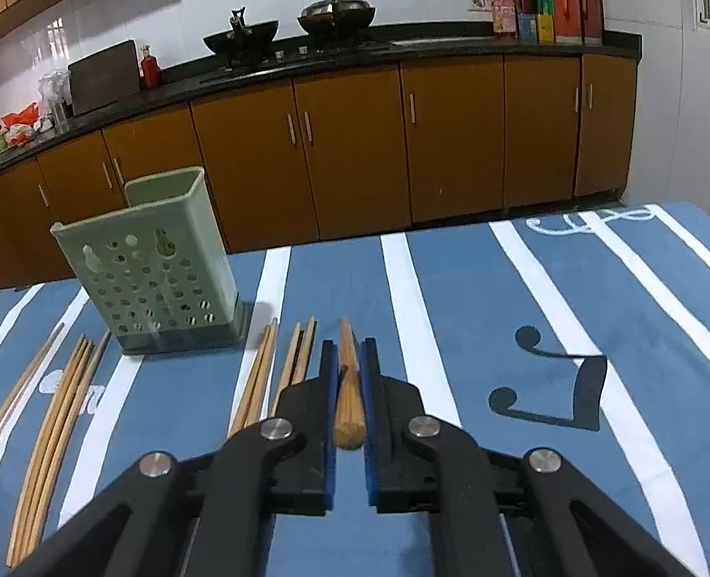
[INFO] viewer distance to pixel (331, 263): 41.5 centimeters
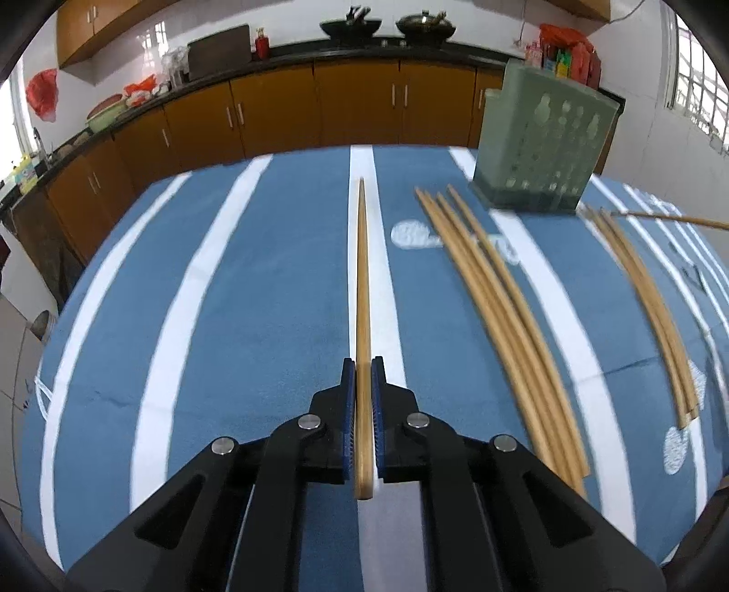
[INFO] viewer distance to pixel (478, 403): 12.9 centimeters
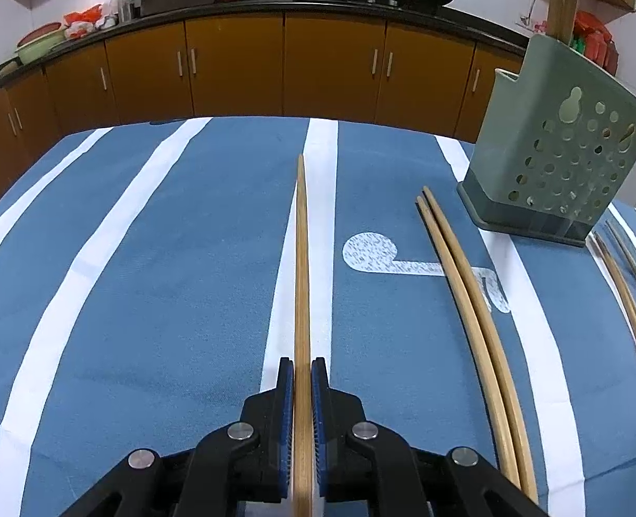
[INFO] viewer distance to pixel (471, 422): 11.4 centimeters
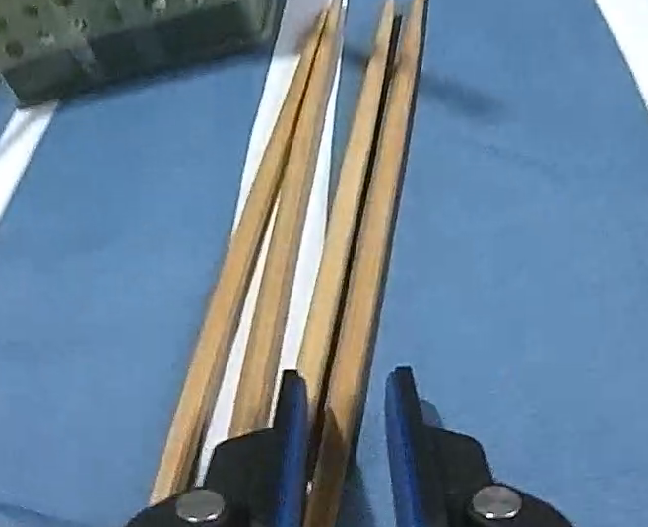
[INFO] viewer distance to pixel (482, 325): 14.2 centimeters
